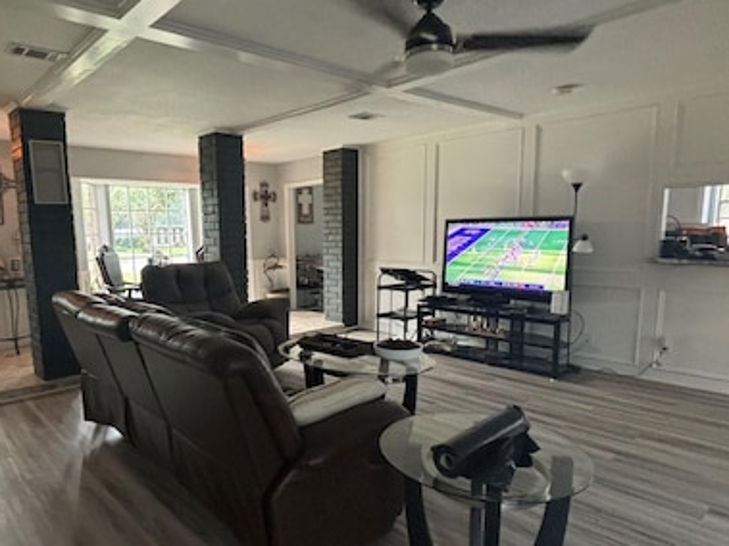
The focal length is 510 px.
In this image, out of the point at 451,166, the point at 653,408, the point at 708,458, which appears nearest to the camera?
the point at 708,458

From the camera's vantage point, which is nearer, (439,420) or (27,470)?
(439,420)

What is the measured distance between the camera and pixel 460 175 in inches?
222

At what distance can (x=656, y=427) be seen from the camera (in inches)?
137

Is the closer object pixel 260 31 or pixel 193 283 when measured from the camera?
pixel 260 31

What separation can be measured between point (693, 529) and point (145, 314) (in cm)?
253

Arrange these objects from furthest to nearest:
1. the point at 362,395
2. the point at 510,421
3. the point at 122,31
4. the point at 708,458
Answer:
the point at 708,458
the point at 122,31
the point at 362,395
the point at 510,421

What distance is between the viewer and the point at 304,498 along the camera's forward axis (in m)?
1.75

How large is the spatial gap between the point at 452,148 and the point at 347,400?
4238 mm

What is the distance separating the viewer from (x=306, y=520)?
177 centimetres

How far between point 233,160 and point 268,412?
4.28 metres

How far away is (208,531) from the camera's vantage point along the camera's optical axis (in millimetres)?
2085

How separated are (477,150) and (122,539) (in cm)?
475

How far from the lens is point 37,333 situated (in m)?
3.95

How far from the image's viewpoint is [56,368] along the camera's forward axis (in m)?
3.97

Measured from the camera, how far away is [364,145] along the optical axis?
6.48 m

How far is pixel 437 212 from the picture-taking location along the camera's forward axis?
19.2 ft

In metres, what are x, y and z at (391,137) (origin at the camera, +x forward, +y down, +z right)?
(6.05, -1.55, 0.26)

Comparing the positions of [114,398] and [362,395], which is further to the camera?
[114,398]

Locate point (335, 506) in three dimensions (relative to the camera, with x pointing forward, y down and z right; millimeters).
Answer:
(1848, 872, -116)

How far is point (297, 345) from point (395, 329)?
2699 millimetres

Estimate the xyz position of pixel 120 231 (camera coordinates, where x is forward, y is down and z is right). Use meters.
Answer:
(6.33, -0.54, -3.22)

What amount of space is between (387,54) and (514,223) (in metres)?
2.18
